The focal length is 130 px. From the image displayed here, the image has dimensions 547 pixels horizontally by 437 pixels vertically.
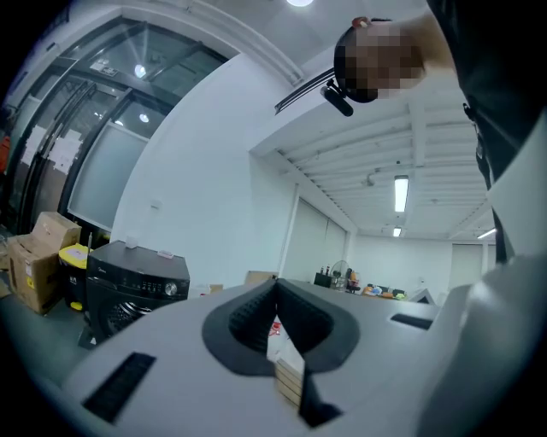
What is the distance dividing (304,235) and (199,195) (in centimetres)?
227.6

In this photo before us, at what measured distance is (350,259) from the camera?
480.2cm

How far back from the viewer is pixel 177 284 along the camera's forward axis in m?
0.547

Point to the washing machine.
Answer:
(138, 285)

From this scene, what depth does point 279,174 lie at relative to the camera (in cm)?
218.1

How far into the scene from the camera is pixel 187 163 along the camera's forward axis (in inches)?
48.01

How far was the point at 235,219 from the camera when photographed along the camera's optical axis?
164.2 centimetres

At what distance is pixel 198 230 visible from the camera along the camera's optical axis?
1.329 m

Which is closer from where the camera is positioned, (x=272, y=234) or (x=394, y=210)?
(x=272, y=234)

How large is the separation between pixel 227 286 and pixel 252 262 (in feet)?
1.580

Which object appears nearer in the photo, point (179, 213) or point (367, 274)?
point (179, 213)

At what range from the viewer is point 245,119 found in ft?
5.476

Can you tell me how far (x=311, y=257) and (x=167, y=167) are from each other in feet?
10.715

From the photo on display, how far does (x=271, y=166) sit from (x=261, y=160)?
22.2 centimetres

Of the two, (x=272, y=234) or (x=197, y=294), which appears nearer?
(x=197, y=294)

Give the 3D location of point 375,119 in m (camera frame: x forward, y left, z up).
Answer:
(0.982, -1.103, 1.071)

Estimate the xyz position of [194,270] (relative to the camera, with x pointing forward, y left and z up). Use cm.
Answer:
(127.6, 92.1, -60.8)

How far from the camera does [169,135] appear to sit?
1.045 m
